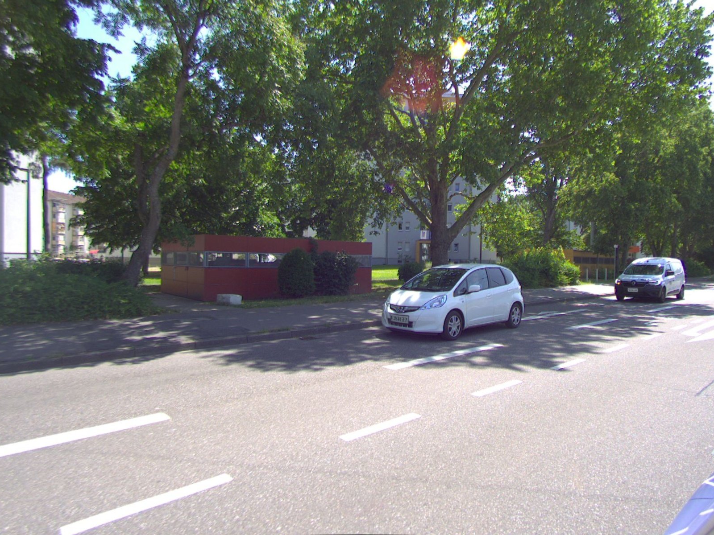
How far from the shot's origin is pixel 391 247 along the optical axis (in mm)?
60369

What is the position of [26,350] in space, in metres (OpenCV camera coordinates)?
(-5.10, 1.23, 6.92)

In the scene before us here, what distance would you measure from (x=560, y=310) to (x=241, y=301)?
10518mm

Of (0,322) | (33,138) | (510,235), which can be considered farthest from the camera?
(510,235)

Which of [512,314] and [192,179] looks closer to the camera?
[512,314]

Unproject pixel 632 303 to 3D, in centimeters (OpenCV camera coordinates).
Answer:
(1009, 128, 1611)

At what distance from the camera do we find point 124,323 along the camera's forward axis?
30.5 ft

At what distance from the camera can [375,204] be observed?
24987 millimetres

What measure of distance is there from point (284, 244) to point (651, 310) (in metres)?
12.9

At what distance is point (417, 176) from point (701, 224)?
35.0 meters

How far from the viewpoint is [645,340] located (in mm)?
8595

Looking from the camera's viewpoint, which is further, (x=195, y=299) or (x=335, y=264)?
(x=335, y=264)

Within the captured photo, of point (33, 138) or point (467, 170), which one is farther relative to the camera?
point (467, 170)

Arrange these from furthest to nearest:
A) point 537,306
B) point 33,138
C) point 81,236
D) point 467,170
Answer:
point 81,236 > point 467,170 > point 537,306 > point 33,138

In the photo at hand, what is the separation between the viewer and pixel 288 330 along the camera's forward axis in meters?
9.32

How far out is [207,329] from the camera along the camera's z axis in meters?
9.00

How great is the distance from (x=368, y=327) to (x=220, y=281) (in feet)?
24.4

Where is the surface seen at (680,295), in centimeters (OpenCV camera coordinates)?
(1453, 123, 1974)

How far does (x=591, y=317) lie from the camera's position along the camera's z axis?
12.1m

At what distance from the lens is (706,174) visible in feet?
115

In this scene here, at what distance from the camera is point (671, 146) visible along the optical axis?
3065cm

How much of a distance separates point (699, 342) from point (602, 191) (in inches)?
1036

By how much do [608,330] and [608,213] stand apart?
91.4 feet
